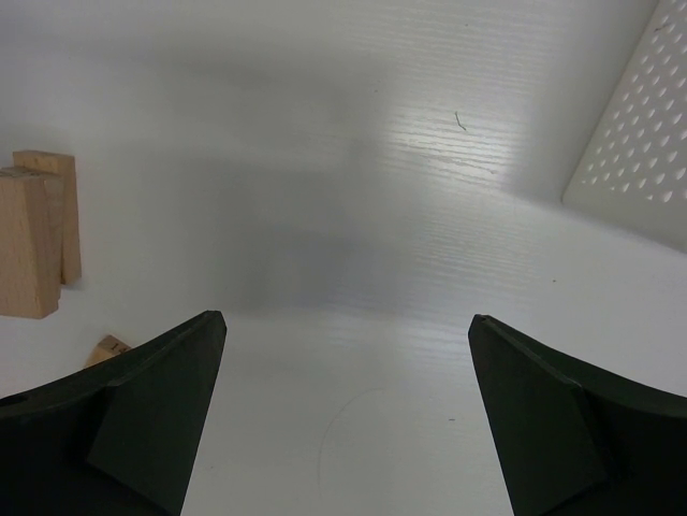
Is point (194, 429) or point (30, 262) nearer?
point (194, 429)

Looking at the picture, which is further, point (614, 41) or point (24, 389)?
point (24, 389)

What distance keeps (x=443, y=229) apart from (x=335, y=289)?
7.4cm

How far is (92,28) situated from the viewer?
21.8cm

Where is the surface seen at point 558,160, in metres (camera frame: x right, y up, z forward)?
(0.115, 0.057, 0.232)

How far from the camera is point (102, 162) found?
0.24 metres

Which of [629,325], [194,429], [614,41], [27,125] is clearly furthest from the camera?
[629,325]

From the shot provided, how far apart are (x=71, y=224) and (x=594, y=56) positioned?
302 mm

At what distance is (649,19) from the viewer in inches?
8.25

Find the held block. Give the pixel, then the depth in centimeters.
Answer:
[27, 253], 21.4 centimeters

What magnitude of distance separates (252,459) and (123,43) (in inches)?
10.70

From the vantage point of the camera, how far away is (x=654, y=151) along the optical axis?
175mm

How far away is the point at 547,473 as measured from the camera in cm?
9.1

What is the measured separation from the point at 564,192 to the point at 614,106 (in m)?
0.05

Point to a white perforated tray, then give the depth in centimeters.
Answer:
(644, 129), 18.5 centimeters

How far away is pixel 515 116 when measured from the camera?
0.23 m

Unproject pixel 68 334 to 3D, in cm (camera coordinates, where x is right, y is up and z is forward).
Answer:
(-18.5, -4.7, 27.3)

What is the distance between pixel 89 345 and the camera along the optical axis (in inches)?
10.82

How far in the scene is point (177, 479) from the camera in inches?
4.37
